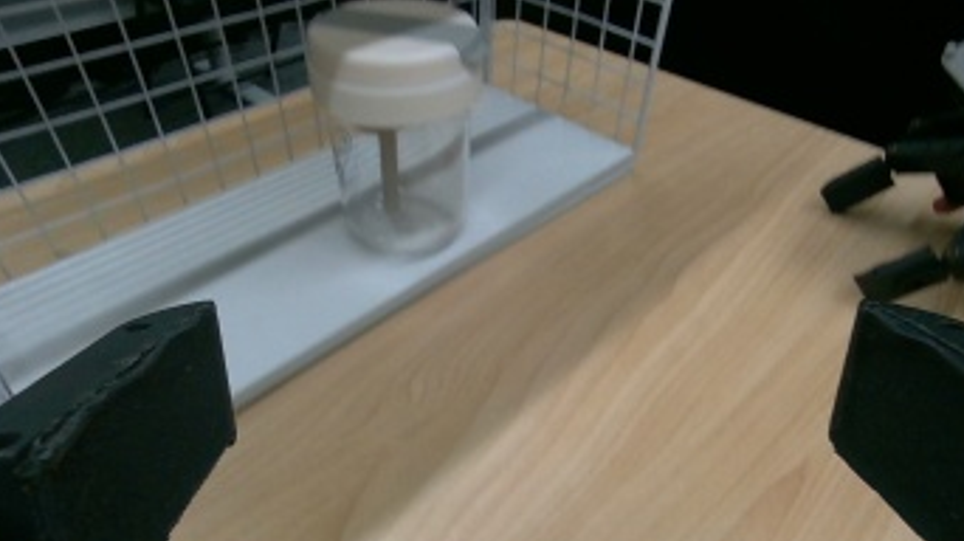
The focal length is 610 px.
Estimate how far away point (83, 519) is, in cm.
6.1
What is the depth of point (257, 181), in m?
0.396
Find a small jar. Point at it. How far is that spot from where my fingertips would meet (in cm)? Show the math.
Where the fingertips would meet: pixel (542, 346), depth ≈ 11.2 cm
Small jar: pixel (393, 46), depth ≈ 26.2 cm
Ahead = object depth − fingertip depth = 26.2 − 11.2 = 15.0 cm
Right of the fingertips ≈ -5.1 cm
Down from the fingertips ≈ -12.6 cm
Straight-line distance = √(ahead² + right² + down²) = √(15.0² + (-5.1)² + (-12.6)²) = 20.2 cm
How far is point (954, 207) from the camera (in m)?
0.388
